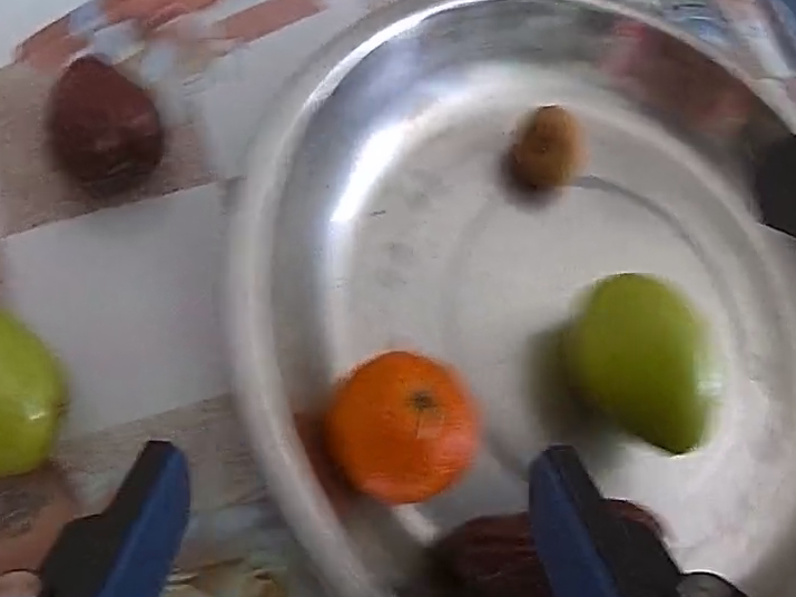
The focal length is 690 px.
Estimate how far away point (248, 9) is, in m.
0.23
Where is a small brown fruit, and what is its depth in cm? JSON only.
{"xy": [548, 145], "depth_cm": 21.3}
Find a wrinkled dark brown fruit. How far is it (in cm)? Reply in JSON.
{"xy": [102, 125], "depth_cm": 17.1}
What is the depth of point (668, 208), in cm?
23.4
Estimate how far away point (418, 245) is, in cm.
20.6
